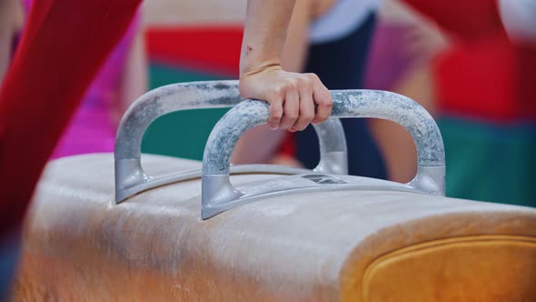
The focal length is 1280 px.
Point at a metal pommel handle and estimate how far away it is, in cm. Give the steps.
Pixel: (341, 108)
Edge pixels: (204, 154), (437, 128)
Span in pixels = √((437 - 204)² + (154 - 128)²) = 234 px
Physical span ≈ 28.0 cm
Depth = focal length · physical span / span in pixels = 1280 · 28.0 / 234 = 153.2 cm
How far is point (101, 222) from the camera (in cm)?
167.4
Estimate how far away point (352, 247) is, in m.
1.345
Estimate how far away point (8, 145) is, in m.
1.515
